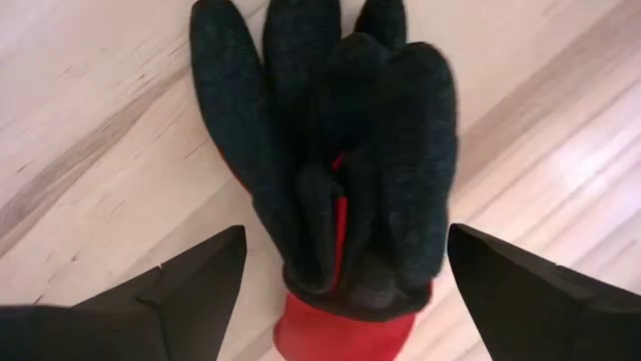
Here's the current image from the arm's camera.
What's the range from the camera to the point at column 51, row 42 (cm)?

Roughly 12.1 cm.

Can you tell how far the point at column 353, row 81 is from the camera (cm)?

It's 10.4 cm away.

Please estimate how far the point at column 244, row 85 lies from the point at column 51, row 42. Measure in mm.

Approximately 74 mm.

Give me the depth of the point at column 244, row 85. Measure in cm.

Looks like 12.6 cm.

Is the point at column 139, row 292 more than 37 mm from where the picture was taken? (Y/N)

Y

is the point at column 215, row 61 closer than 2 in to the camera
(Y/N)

N

